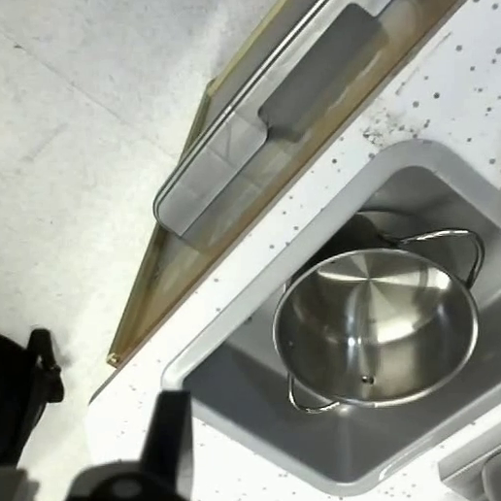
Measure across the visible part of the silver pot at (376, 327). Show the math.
Real size ≈ 13.4 cm
Opposite edges: (276, 308), (477, 326)
Size in the image = sqrt((477 - 276)^2 + (326 - 308)^2) = 202 px
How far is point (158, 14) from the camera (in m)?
0.892
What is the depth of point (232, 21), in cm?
88.8
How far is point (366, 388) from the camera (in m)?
0.520
